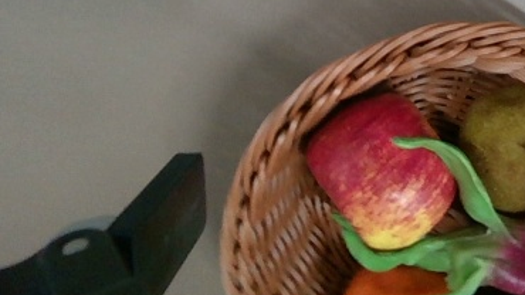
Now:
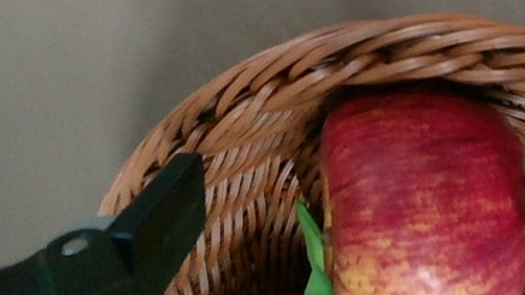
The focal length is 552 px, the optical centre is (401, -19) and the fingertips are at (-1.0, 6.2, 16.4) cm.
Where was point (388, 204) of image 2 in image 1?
[349, 175]
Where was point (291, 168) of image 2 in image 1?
[319, 199]
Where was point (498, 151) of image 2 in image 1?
[390, 114]
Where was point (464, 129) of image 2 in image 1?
[368, 116]
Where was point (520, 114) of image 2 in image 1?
[413, 83]
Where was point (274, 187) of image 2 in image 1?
[318, 217]
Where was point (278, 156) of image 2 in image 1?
[306, 197]
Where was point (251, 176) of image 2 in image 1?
[297, 218]
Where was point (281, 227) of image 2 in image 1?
[338, 236]
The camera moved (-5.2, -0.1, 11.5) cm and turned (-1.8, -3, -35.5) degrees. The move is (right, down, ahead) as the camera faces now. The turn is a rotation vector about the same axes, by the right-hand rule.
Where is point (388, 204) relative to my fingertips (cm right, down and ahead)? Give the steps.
Match in image 1: (349, 175)
Lens distortion: small
Without the rotation = (349, 175) rotated by (1.8, 3, 35.5) degrees = (281, 99)
Shift in x = 281 − 388 = -107 px
Pixels from centre = 281 − 401 = -120 px
Depth = (focal length × move right − pixels from centre × move ahead) / shift = (552 × (-5.2) − (-120) × 11.5) / (-107) = (-2870.4 − (-1380)) / (-107) = -1490.4 / (-107) = 13.9 cm
Right of the camera = (x − centre x) × depth / focal length = (388 − 401) × 13.9 / 552 = -0.3 cm
Down from the camera = (y − centre y) × depth / focal length = (204 − (-19)) × 13.9 / 552 = 5.6 cm
From the fingertips = (right, down, depth) − fingertips = (-0.3, 5.6, 13.9) − (-1.0, 6.2, 16.4) = (0.7, -0.6, -2.5) cm
Would closing now pinch that exact spot? yes
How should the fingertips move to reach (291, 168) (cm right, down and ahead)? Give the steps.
Match in image 1: (319, 199)
Lens distortion: small
Without the rotation = (319, 199) rotated by (1.8, 3, 35.5) degrees = (244, 101)
Shift in y = 101 − 168 = -67 px
Pixels from centre = 101 − (-19) = 120 px
Depth = (focal length × move down − pixels from centre × move ahead) / shift = (552 × (-0.1) − 120 × 11.5) / (-67) = (-55.2 − 1380) / (-67) = -1435.2 / (-67) = 21.4 cm
Right of the camera = (x − centre x) × depth / focal length = (291 − 401) × 21.4 / 552 = -4.3 cm
Down from the camera = (y − centre y) × depth / focal length = (168 − (-19)) × 21.4 / 552 = 7.2 cm
From the fingertips = (right, down, depth) − fingertips = (-4.3, 7.2, 21.4) − (-1.0, 6.2, 16.4) = (-3.3, 1.0, 5.0) cm
Would closing now pinch that exact spot? no
